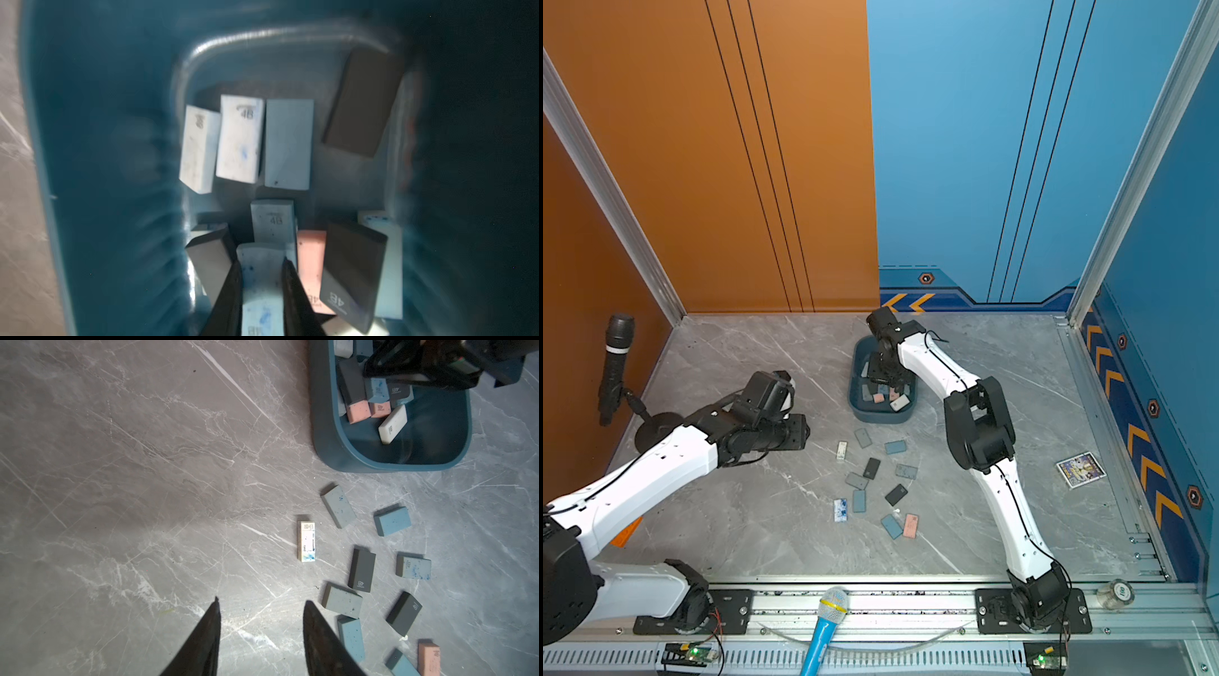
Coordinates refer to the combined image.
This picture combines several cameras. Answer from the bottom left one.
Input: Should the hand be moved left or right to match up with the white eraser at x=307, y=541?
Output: right
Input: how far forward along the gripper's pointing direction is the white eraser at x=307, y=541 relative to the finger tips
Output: 11.0 centimetres
